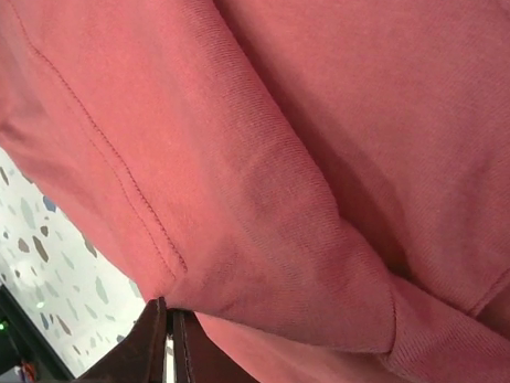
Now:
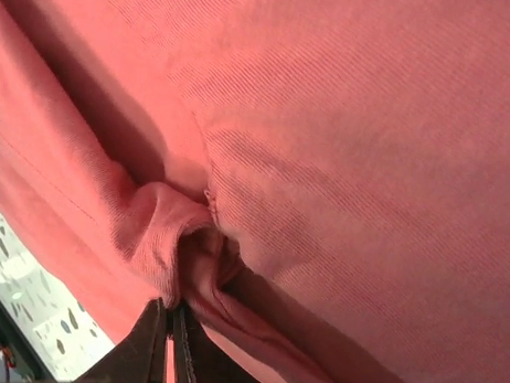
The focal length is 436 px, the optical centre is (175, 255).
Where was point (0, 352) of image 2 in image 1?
[19, 367]
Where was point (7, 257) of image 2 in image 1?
[45, 261]
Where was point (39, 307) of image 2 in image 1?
[83, 318]
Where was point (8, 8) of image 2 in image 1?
out of view
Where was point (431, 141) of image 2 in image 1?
out of view
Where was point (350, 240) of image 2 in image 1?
out of view
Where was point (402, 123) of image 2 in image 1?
out of view
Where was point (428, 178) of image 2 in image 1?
out of view
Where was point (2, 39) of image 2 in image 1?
out of view
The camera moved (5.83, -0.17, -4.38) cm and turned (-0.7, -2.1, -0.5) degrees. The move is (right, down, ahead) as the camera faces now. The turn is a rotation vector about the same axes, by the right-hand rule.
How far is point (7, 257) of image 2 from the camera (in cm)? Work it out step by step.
Same point in image 1: (45, 261)
Lens distortion: small
With the camera's turn undone = (45, 261) rotated by (0.7, 2.1, 0.5) degrees = (62, 255)
Parallax in x = 62 − 7 = 55 px
Pixels from centre = 62 − 175 = -113 px
Depth = (focal length × move right − pixels from centre × move ahead) ÷ parallax = (436 × 5.83 − (-113) × (-4.38)) ÷ 55 = (2541.88 − 494.94) ÷ 55 = 2046.94 ÷ 55 = 37.2 cm
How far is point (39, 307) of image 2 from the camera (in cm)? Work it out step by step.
Same point in image 1: (83, 318)
Lens distortion: small
With the camera's turn undone = (83, 318) rotated by (0.7, 2.1, 0.5) degrees = (99, 311)
Parallax in x = 99 − 39 = 60 px
Pixels from centre = 99 − 175 = -76 px
Depth = (focal length × move right − pixels from centre × move ahead) ÷ parallax = (436 × 5.83 − (-76) × (-4.38)) ÷ 60 = (2541.88 − 332.88) ÷ 60 = 2209 ÷ 60 = 36.8 cm
